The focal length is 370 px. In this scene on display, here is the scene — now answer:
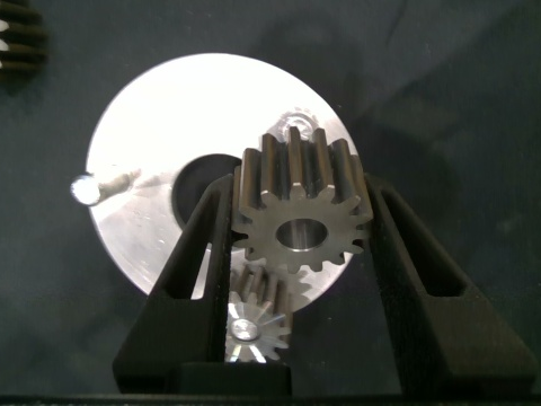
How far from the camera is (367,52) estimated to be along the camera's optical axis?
15.6 cm

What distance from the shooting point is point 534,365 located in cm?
6.4

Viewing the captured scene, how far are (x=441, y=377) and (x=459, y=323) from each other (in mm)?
11

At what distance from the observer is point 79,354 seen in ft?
0.745

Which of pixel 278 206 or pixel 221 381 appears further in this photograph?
pixel 278 206

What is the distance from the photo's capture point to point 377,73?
0.519 feet

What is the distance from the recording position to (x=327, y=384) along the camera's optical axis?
0.697 feet

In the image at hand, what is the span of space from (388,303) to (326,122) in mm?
91

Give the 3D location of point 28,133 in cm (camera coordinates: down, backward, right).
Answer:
(-3.6, -18.5, -12.5)

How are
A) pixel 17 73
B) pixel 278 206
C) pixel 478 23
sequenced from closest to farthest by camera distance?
pixel 278 206 → pixel 478 23 → pixel 17 73

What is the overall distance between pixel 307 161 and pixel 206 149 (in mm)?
76

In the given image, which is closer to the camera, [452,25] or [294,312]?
[452,25]

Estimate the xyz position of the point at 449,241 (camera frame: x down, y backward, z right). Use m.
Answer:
(0.019, -0.179, 0.087)

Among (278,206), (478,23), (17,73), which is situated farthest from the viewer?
(17,73)

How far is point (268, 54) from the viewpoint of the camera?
160mm

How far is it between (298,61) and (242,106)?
31 mm

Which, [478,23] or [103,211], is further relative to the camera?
[103,211]

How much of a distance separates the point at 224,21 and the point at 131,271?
0.439 feet

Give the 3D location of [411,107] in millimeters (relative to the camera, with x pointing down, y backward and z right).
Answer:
(-42, -161, 62)

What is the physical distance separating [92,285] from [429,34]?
0.214m

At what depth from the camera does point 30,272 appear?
8.32 inches

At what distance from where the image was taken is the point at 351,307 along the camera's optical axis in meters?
0.195

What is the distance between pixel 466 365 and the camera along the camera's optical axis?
0.064m
